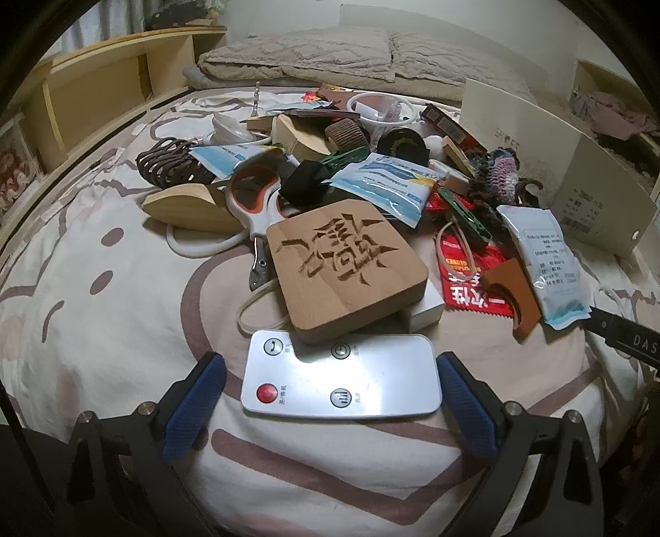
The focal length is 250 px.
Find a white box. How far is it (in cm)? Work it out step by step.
Location: (425, 308)
Edge pixels: (407, 331), (439, 293)
Apparent size = √((439 - 407)² + (331 - 293)²) = 50 px
Actual size ≈ 2.2 cm
Depth = focal length × actual size / apparent size = 250 × 2.2 / 50 = 11.0 cm
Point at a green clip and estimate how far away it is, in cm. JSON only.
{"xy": [464, 217], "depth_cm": 15.2}
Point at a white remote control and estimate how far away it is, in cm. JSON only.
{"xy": [340, 378], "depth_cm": 9.3}
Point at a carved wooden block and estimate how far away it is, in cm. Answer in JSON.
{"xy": [347, 264], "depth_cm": 10.7}
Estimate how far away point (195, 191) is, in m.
0.14
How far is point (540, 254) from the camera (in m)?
0.12
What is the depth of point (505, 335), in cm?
10.8
